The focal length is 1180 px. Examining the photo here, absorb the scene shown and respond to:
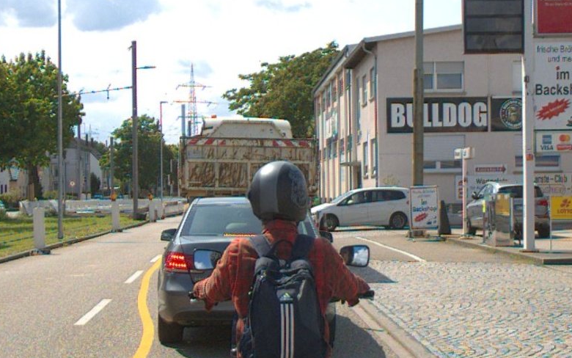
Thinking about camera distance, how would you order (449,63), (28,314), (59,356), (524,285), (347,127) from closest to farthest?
(59,356) < (28,314) < (524,285) < (449,63) < (347,127)

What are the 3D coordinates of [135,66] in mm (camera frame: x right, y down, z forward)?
(-8908, -6327, 69876)

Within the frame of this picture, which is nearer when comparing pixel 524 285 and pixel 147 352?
pixel 147 352

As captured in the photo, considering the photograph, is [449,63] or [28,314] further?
[449,63]

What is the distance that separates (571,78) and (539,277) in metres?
7.56

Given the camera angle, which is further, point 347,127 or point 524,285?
point 347,127

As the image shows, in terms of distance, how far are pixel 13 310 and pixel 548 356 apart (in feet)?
25.9

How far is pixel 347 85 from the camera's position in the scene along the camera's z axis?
2524 inches

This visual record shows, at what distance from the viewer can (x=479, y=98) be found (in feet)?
164

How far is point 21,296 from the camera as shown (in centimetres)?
1781

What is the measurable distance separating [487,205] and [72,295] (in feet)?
62.7

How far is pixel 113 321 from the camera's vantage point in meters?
14.2

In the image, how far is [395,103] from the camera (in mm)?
49821

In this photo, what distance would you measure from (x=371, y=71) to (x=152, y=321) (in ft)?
129

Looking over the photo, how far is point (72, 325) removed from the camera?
1366cm

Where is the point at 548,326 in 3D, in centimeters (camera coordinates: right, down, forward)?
(290, 155, 1309)

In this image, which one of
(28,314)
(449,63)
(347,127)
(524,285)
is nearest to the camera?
(28,314)

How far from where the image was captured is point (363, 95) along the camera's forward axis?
2210 inches

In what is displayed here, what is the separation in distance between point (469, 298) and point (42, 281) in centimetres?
802

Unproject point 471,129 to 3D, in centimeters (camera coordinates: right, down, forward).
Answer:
(782, -197, 4994)

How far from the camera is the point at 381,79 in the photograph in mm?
49829

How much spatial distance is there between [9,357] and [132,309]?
14.0 ft

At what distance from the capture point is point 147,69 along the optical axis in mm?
69728
